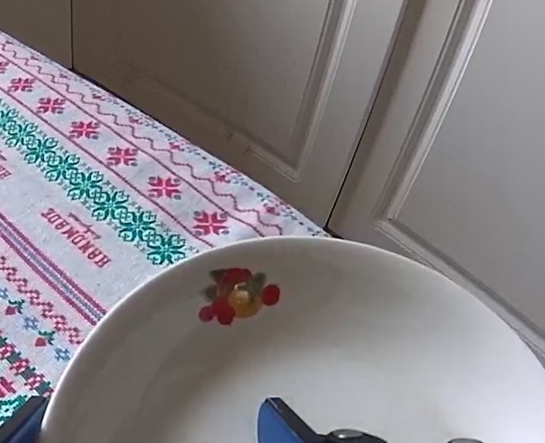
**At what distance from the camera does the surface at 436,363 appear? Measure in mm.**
181

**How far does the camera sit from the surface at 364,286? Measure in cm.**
18.5

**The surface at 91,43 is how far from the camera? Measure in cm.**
102.8

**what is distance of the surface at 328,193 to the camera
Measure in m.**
0.853

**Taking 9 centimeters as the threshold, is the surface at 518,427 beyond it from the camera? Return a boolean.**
true

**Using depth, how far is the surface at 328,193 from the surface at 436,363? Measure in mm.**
679

